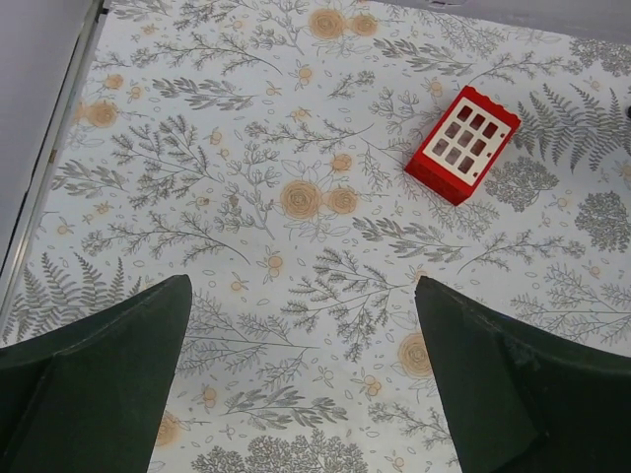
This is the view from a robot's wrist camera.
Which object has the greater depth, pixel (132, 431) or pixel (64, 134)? pixel (64, 134)
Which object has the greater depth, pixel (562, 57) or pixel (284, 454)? pixel (562, 57)
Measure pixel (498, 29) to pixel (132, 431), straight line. 50.0 centimetres
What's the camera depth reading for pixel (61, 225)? 36.9 centimetres
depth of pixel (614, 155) 39.5 centimetres
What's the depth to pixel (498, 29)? 42.3 centimetres
